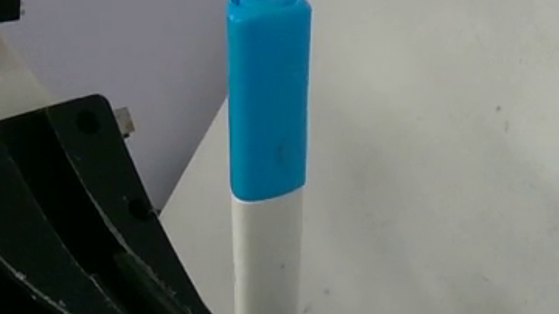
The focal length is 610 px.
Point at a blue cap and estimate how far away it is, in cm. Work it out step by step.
Location: (269, 22)
Edges: (229, 95), (308, 95)
Apparent span = 308 − 229 = 79 px
Actual span ≈ 1.1 cm
Depth = focal length × actual span / apparent span = 610 × 1.1 / 79 = 8.5 cm
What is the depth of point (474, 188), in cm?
31.8
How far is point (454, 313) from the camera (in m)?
0.308
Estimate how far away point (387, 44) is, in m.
0.406
